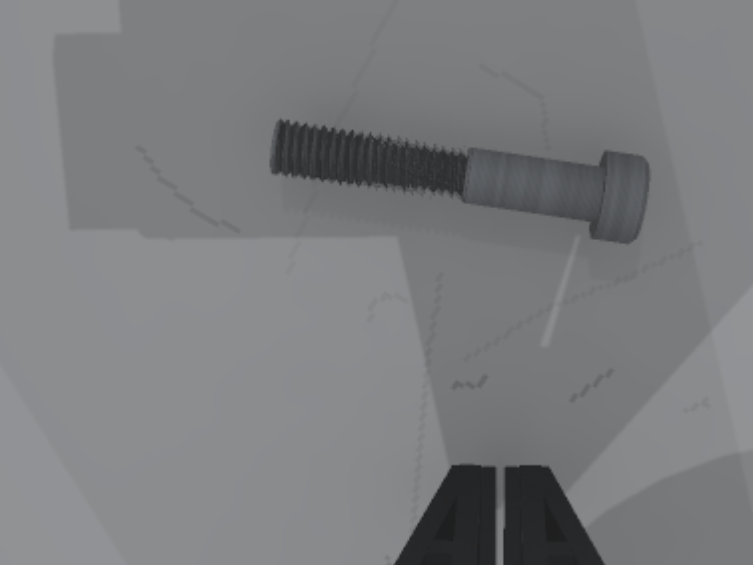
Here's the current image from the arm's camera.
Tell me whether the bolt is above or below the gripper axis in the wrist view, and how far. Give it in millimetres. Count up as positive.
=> +38
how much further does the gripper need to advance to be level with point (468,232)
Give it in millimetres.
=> 6
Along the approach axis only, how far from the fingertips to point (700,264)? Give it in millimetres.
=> 6
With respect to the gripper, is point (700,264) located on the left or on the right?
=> right
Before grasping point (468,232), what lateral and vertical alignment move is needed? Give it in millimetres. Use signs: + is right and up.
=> (-4, +30)
